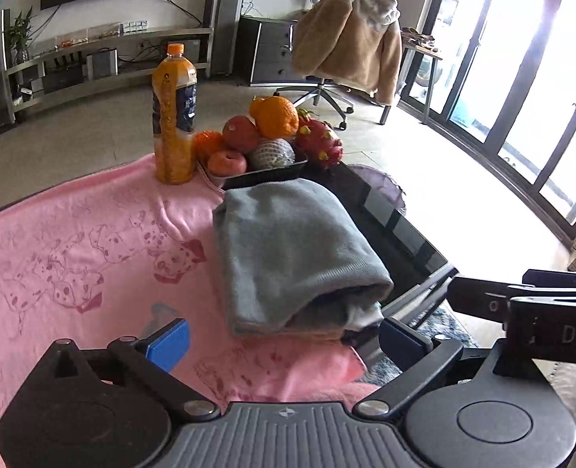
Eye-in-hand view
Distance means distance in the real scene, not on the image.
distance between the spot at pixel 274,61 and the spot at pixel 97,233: 222.0 centimetres
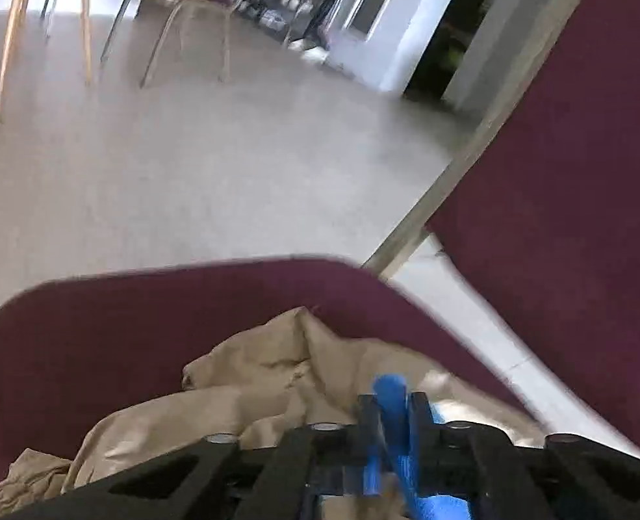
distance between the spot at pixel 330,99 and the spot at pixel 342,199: 127.0 centimetres
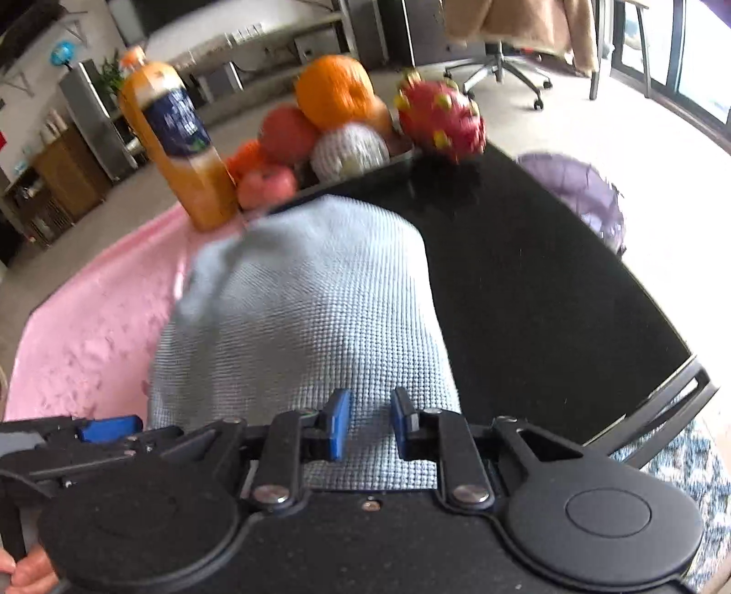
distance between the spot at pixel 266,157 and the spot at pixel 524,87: 183.6 centimetres
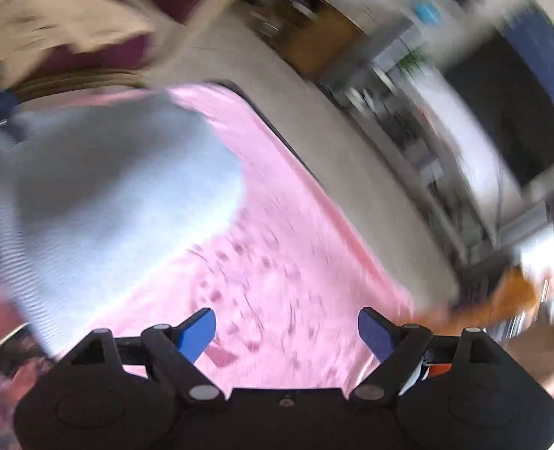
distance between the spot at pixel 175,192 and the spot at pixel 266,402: 20.7 centimetres
